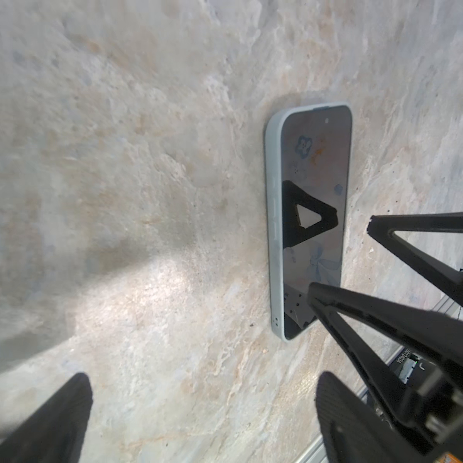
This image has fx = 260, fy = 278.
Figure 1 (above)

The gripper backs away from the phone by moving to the left.
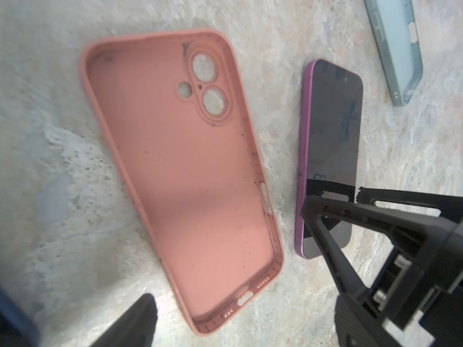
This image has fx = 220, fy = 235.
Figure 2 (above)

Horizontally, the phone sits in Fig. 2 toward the right.
